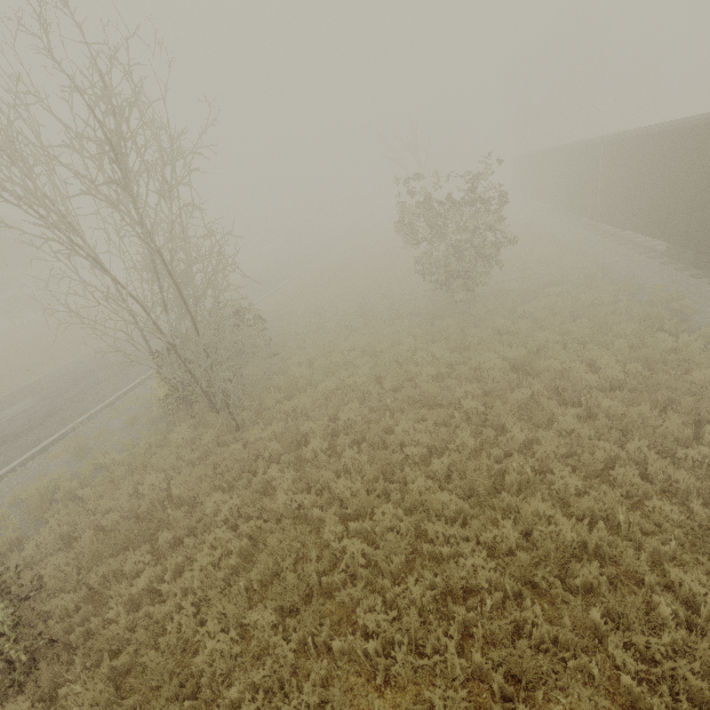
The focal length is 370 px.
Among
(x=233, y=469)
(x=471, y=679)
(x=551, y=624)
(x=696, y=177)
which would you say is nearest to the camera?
(x=471, y=679)

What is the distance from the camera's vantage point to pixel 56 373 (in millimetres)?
17986

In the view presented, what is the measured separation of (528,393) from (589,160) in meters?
17.1

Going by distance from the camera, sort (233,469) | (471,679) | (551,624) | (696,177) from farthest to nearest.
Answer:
(696,177), (233,469), (551,624), (471,679)

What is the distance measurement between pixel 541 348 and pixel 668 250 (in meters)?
7.59

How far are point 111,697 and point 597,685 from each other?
6022 mm

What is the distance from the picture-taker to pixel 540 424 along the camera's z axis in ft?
27.6

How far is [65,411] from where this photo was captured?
1354 centimetres

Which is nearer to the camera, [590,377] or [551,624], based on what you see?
[551,624]

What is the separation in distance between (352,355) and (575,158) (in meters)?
19.1

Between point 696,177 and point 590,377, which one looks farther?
point 696,177

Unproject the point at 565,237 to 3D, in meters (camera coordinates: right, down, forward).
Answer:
(13.04, -7.30, 22.40)

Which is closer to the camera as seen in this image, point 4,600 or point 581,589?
point 581,589

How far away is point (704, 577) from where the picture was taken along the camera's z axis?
4764 mm

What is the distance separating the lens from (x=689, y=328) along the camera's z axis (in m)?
10.2

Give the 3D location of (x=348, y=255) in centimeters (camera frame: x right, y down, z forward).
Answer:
(-57, -891, 3260)

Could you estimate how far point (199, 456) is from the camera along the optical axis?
9817 mm

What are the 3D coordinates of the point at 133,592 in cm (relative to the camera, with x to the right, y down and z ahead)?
(-370, 397, 620)

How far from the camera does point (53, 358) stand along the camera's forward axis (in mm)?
21199

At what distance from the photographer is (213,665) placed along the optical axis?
523 centimetres
